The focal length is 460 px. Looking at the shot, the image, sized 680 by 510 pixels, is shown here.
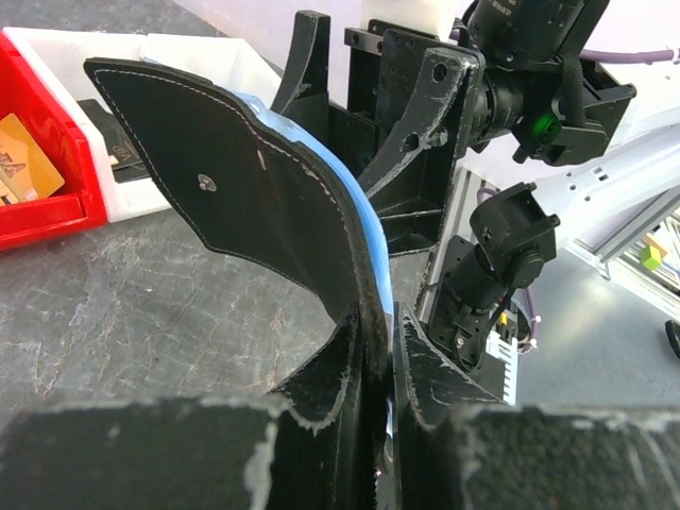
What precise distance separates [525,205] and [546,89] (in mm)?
168

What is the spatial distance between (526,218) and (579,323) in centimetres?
26.9

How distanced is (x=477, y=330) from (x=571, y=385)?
5.59 inches

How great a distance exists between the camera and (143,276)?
39.7 cm

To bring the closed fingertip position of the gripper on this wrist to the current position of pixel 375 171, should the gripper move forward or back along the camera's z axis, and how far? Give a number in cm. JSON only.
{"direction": "forward", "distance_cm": 6.5}

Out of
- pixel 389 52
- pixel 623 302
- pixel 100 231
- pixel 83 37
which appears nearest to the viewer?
pixel 389 52

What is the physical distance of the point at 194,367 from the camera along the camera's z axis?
1.193 feet

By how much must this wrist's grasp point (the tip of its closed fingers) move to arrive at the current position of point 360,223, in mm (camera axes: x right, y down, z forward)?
(-8, -27, -30)

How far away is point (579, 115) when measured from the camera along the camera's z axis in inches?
11.61

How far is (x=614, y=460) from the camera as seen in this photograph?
0.096ft

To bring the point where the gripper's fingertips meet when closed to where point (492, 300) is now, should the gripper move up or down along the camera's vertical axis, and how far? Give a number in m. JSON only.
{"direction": "down", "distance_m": 0.032}

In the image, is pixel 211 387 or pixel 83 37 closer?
pixel 211 387

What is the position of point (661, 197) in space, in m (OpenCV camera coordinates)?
(0.521, -0.094, 0.693)

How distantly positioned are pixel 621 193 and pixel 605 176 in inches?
0.88

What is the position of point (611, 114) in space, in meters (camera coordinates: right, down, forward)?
(0.196, -0.102, 0.312)

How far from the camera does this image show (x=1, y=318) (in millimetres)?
334

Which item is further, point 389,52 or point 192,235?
point 192,235

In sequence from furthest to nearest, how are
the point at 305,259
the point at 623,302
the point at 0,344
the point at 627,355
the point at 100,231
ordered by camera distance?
the point at 623,302 → the point at 627,355 → the point at 100,231 → the point at 0,344 → the point at 305,259

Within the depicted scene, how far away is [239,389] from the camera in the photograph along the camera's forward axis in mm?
365

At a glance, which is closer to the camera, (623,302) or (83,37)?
(83,37)

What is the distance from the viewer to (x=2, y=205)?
1.203 feet

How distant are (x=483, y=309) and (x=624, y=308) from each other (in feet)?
1.116

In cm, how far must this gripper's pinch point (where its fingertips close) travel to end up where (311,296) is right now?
31.2

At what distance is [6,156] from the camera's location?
1.282 ft

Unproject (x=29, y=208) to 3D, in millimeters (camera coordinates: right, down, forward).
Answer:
(-219, -33, 346)

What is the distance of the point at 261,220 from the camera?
0.180 m

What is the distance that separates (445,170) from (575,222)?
0.271m
